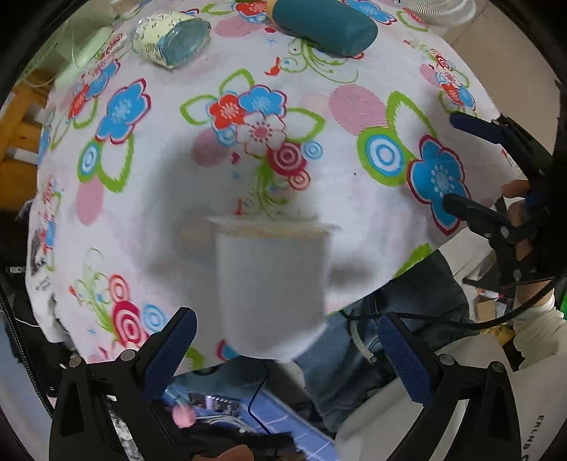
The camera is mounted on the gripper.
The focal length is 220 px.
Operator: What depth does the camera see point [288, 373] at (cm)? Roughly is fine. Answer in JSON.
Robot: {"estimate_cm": 82}
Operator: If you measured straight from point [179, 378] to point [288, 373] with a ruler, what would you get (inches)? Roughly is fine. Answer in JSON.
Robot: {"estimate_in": 20}
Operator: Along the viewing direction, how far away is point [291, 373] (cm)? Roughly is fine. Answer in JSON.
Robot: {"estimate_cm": 82}
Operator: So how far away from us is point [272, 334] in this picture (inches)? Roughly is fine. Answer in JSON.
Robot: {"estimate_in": 4}
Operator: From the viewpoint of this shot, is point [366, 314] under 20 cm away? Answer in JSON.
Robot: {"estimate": false}
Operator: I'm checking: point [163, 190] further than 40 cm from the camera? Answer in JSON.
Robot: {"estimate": false}
